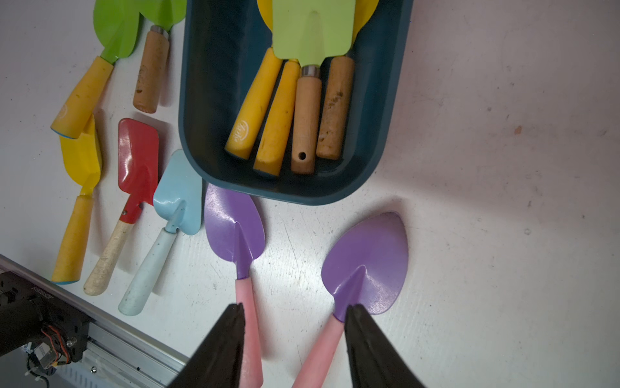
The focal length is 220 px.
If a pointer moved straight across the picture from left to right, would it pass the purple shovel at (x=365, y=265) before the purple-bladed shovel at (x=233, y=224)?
no
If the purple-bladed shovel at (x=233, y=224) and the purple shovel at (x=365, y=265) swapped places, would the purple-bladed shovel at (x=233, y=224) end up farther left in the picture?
no
